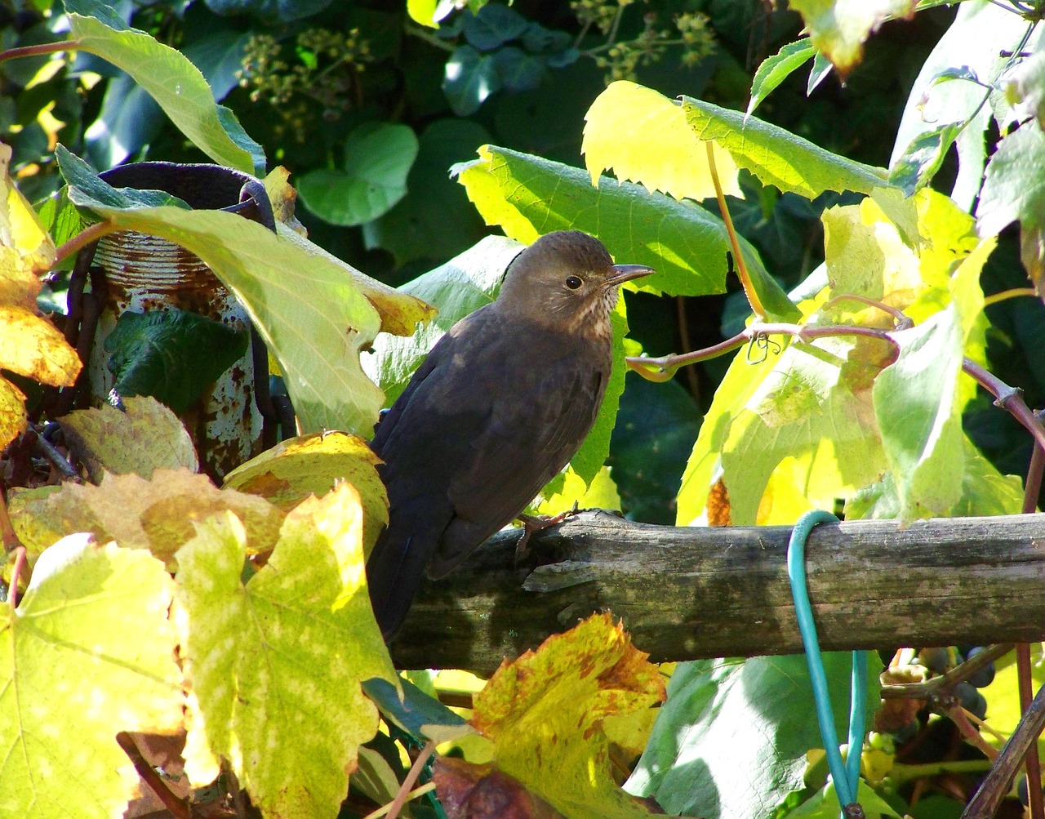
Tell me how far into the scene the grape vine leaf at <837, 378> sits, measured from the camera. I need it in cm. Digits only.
76.1

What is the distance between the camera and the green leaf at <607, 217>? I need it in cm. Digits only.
87.0

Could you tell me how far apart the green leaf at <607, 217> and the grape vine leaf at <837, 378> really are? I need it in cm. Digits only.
17.4

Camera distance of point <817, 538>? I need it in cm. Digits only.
64.9

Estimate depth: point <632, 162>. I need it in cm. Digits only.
78.0

